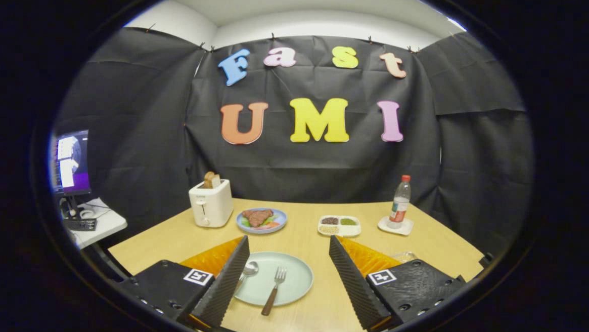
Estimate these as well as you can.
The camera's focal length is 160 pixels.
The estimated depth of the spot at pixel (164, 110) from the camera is 71.3 centimeters.
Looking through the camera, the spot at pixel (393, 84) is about 83.1 centimeters away.
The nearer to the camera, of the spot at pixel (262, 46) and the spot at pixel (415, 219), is the spot at pixel (415, 219).
